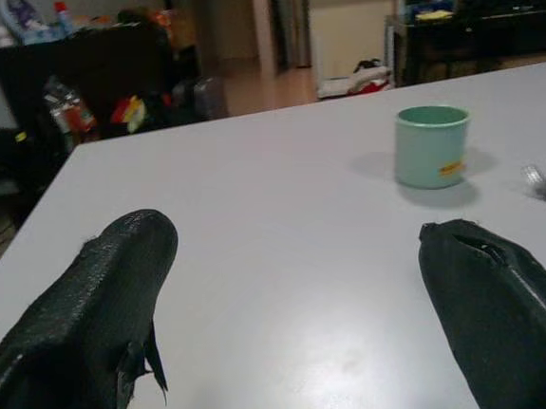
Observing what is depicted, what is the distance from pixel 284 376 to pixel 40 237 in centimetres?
33.5

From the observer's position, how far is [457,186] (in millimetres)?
416

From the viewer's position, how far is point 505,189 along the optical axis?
0.40 meters

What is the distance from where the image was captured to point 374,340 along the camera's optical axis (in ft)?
0.85

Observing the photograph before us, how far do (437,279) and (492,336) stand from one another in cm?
2.1

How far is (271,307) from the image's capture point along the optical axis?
0.968 feet

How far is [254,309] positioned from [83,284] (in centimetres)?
24.2

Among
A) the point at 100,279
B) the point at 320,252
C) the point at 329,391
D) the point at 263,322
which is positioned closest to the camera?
the point at 100,279

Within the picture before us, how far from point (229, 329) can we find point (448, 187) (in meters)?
0.28

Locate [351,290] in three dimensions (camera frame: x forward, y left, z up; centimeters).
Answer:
(30.1, -6.0, -6.7)

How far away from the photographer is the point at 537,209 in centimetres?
36.4

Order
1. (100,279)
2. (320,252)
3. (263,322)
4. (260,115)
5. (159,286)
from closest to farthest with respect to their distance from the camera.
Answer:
1. (100,279)
2. (159,286)
3. (263,322)
4. (320,252)
5. (260,115)

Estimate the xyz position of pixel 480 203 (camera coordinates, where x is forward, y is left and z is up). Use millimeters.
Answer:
(383, -204, 1)

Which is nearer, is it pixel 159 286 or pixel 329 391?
pixel 159 286

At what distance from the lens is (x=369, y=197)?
0.42 m

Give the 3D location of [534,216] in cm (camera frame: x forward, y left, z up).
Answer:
(35.5, -23.7, -1.1)

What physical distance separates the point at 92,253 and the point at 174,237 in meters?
0.03

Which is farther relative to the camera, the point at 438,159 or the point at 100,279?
the point at 438,159

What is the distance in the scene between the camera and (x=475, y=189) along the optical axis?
16.02 inches

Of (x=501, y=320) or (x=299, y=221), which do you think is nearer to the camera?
(x=501, y=320)

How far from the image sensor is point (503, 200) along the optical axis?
1.258ft

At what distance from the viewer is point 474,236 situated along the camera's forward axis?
8.2cm

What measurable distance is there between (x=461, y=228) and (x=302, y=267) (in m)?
0.25
